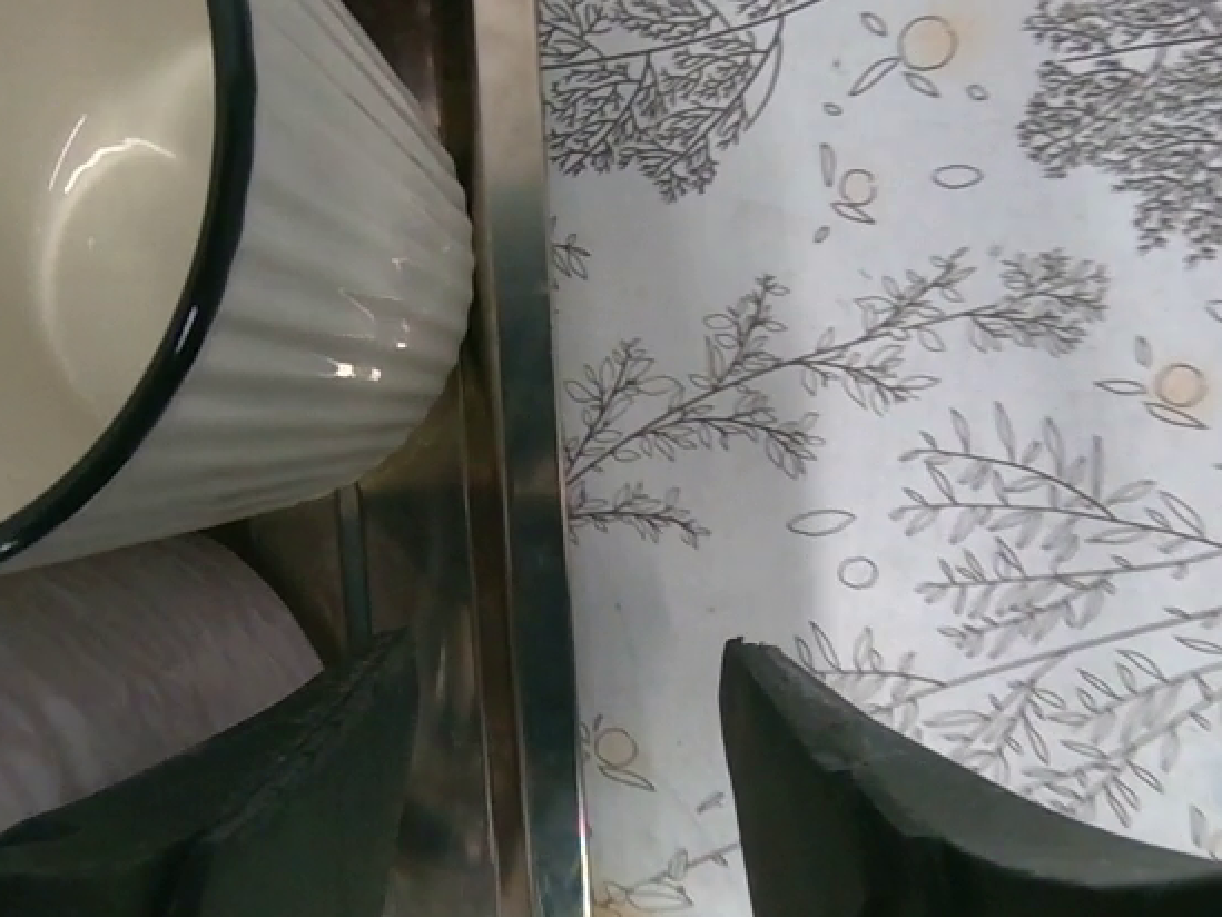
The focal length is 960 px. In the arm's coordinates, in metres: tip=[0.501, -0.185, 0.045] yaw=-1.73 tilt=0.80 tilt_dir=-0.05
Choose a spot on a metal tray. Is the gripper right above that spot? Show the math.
Metal tray: at (421, 555)
Where the gripper would land: (586, 632)
Gap right in the picture ≈ -0.031 m
Gap up in the picture ≈ 0.014 m
Picture right, in the arm's axes = (cos(yaw), sin(yaw)) = (cos(-1.73), sin(-1.73)) = (-0.159, -0.987)
Picture up, in the arm's axes = (-sin(yaw), cos(yaw)) = (0.987, -0.159)
Move = gap right × picture right + gap up × picture up = -0.031 × (-0.159, -0.987) + 0.014 × (0.987, -0.159) = (0.019, 0.028) m
Target = tip + move = (0.501, -0.185) + (0.019, 0.028) = (0.520, -0.157) m
Length of the move = √(0.019² + 0.028²) = 0.034 m
Lined up (within 0.02 m)? 0.034 ≥ 0.02, so no
